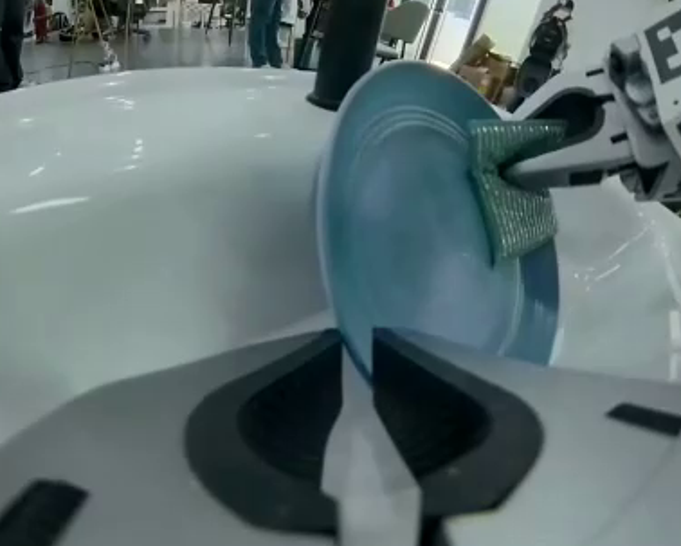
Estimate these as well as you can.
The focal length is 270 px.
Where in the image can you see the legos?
Not in frame
I'd like the distance from the camera to the spot at pixel column 136, row 35. Roughly is fine. Don't use digits.
Two hundred two centimetres
How far does the scrubber lie from the point of view of this shot? Roughly is fine. Don't use digits.
Nineteen centimetres
